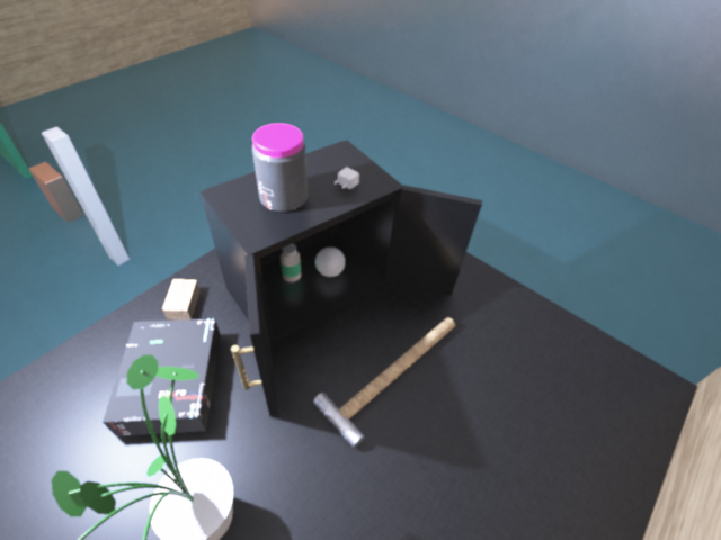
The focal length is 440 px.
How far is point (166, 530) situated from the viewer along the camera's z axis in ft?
1.944

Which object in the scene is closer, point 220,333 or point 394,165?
point 220,333

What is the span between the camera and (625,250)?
2.470 m

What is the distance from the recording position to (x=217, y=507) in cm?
61.4

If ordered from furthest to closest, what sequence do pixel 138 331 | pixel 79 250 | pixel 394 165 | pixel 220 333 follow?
pixel 394 165 > pixel 79 250 > pixel 220 333 > pixel 138 331

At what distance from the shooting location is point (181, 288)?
942 mm

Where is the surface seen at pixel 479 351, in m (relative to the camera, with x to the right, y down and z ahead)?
(0.250, 0.172, 0.924)

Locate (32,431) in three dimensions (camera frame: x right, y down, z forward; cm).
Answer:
(-57.3, 28.2, 76.7)

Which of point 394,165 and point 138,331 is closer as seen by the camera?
point 138,331

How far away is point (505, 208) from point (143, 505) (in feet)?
7.956

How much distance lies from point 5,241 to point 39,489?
2.103m

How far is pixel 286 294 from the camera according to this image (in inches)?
38.38

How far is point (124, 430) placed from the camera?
75.3cm

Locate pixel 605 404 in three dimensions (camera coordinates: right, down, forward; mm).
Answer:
(479, 263, 859)

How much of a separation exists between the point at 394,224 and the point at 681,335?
6.331 ft

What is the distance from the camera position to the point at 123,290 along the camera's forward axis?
2098 mm

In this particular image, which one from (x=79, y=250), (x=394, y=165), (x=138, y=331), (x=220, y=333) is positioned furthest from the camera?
(x=394, y=165)

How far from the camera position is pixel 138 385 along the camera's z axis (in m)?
0.444

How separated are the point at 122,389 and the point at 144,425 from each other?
0.076 metres

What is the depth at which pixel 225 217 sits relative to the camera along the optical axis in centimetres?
75.2

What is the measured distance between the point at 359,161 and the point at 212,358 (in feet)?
1.577

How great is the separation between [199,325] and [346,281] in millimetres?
329

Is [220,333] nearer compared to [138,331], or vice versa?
[138,331]
